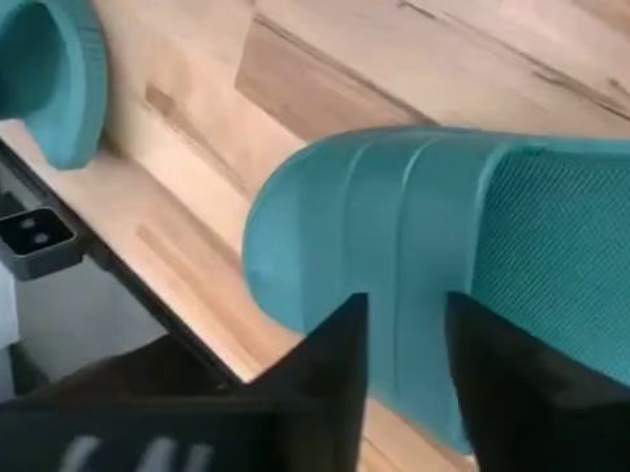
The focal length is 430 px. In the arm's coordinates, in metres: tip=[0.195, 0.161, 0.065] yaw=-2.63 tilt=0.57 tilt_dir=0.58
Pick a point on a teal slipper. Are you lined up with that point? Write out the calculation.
Teal slipper: pixel (24, 45)
Spot straight below the gripper: (505, 217)
Gap right in the picture ≈ -0.275 m
Gap up in the picture ≈ 0.065 m
Picture right, in the arm's axes = (cos(yaw), sin(yaw)) = (cos(-2.63), sin(-2.63)) = (-0.872, -0.490)
Picture up, in the arm's axes = (-sin(yaw), cos(yaw)) = (0.490, -0.872)
Move = gap right * picture right + gap up * picture up = -0.275 * (-0.872, -0.490) + 0.065 * (0.490, -0.872) = (0.272, 0.078) m
New position = tip + move = (0.195, 0.161) + (0.272, 0.078) = (0.467, 0.239) m
Length of the move = sqrt(0.272^2 + 0.078^2) = 0.283 m
Lined up (within 0.02 m)? 0.283 >= 0.02, so no
